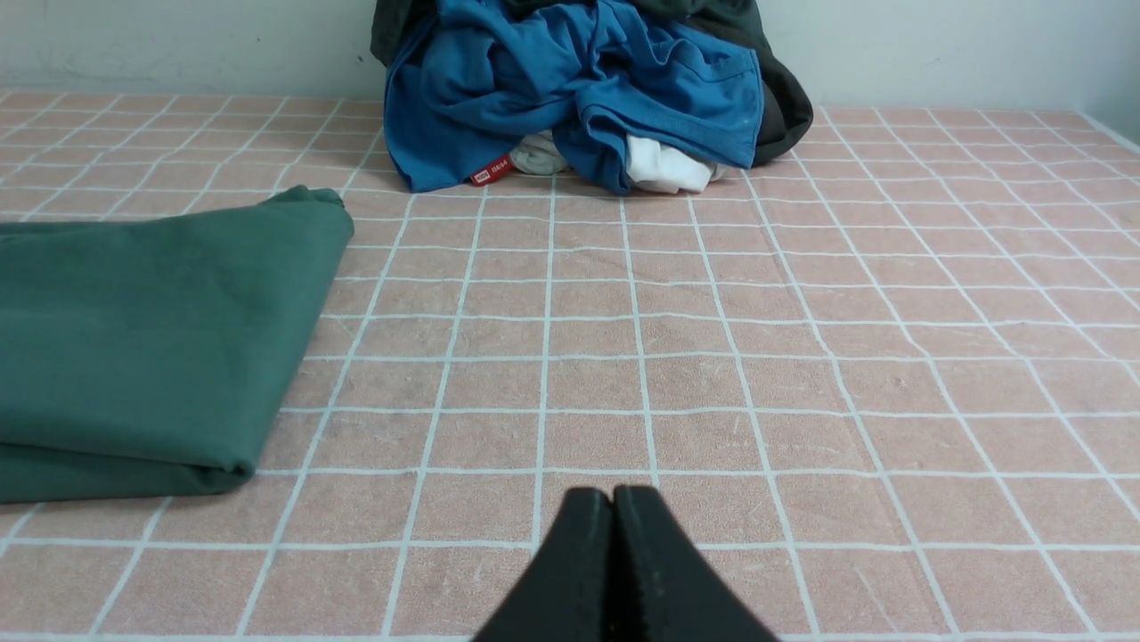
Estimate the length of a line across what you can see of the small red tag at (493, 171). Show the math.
Real size: about 3.3 cm
Endpoints: (473, 184), (510, 161)
Size in the image = sqrt((510 - 473)^2 + (184 - 161)^2) = 44 px
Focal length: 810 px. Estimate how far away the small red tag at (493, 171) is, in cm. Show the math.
Distance from the camera = focal length * real size / size in the image = 810 * 3.3 / 44 = 60.8 cm
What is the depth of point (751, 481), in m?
0.338
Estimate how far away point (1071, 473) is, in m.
0.349
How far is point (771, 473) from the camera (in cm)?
34.2
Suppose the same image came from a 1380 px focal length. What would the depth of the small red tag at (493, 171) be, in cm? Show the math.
Distance from the camera = focal length * real size / size in the image = 1380 * 3.3 / 44 = 103.5 cm
